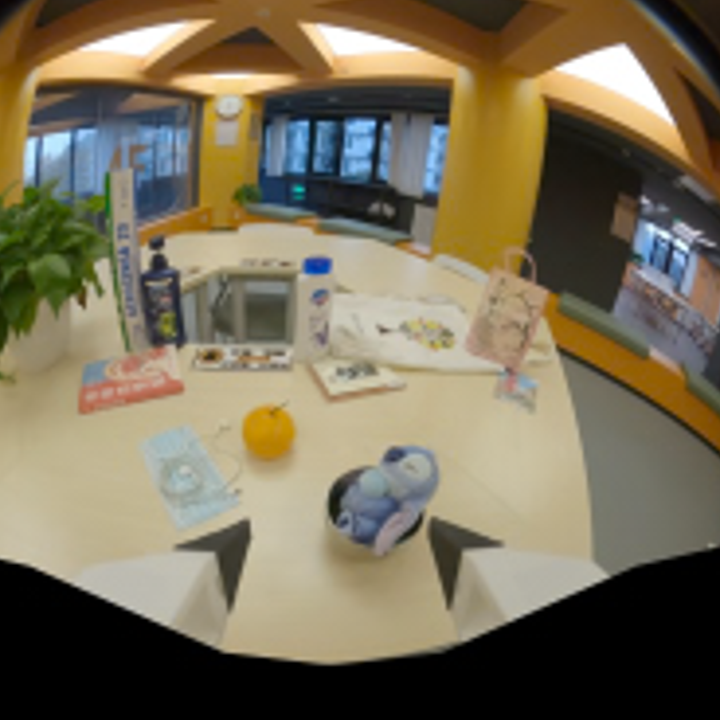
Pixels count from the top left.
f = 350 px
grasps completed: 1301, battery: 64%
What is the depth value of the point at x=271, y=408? 445 mm
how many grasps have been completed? 1301 grasps
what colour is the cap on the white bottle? the cap is blue.
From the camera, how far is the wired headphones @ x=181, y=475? 389 mm
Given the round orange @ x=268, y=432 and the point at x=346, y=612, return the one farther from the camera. The round orange @ x=268, y=432
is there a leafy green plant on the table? yes, there's a leafy plant in a white pot on the left.
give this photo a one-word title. tabletop
